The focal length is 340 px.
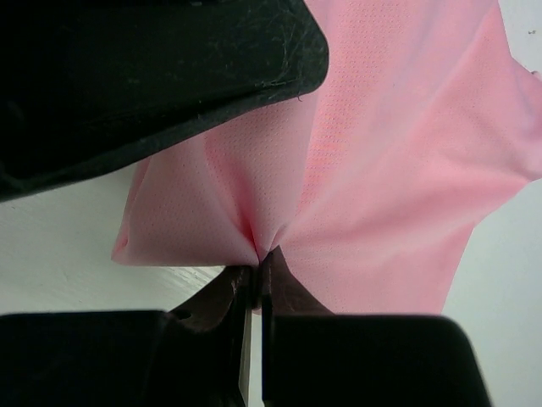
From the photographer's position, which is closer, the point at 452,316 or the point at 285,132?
the point at 285,132

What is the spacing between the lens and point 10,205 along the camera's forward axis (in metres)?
0.14

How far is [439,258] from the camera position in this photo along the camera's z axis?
0.23 metres

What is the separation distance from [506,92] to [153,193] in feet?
0.67

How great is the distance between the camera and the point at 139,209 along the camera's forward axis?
10.4cm

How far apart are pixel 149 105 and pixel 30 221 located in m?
0.12

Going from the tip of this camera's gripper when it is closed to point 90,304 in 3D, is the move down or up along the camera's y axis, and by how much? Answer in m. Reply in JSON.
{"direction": "down", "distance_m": 0.030}

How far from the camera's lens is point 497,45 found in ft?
0.60

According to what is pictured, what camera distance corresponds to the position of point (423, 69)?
0.17 m

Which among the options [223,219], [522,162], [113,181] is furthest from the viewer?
[522,162]

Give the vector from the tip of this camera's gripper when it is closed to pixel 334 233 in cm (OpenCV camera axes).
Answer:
(3.8, -0.5, 2.6)

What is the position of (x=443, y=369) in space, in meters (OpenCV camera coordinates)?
(0.016, 0.015, 0.030)

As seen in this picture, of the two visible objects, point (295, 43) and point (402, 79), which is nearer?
point (295, 43)

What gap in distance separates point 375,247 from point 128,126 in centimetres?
16.0

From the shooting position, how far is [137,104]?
62 mm

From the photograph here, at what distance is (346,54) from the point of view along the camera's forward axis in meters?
0.15

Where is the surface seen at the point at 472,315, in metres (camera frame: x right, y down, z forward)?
(0.172, 0.094, 0.285)

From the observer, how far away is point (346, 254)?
18.6 centimetres

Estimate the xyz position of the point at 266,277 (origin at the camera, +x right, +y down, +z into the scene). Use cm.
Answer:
(-0.2, 2.2, 10.1)

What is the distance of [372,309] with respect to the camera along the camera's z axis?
8.50 inches

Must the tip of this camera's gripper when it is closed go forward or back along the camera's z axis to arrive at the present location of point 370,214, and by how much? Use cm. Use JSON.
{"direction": "forward", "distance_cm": 3.4}

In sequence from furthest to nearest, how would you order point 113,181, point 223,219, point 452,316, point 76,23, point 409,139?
point 452,316 > point 409,139 > point 113,181 > point 223,219 > point 76,23

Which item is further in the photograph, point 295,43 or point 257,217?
point 257,217

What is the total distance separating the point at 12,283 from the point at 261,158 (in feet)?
0.43

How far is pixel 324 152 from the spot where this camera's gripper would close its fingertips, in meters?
0.05

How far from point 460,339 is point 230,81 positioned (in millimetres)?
64

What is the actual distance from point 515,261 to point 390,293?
144 mm
